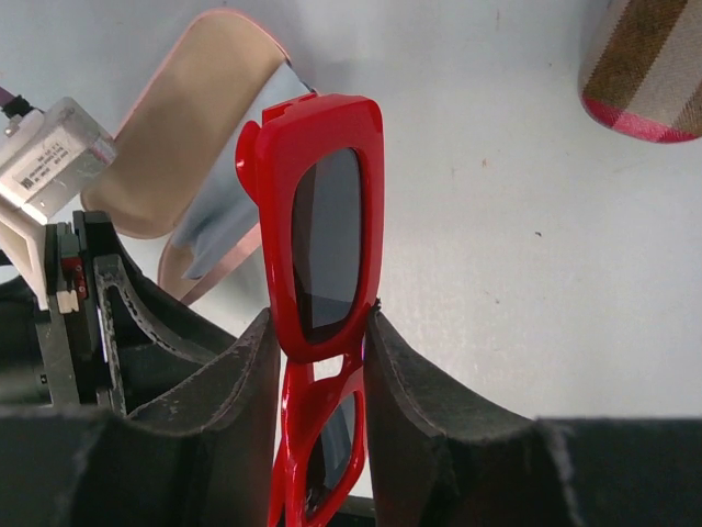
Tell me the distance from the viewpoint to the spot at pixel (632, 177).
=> 230 mm from the camera.
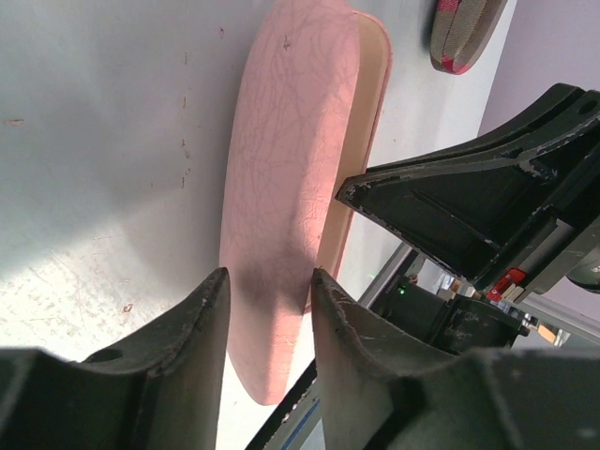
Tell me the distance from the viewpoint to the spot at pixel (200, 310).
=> 98 mm from the camera.
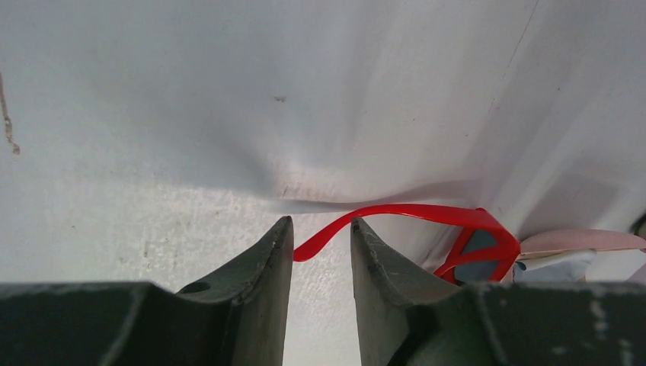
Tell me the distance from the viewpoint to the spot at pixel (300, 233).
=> 177 mm from the camera.
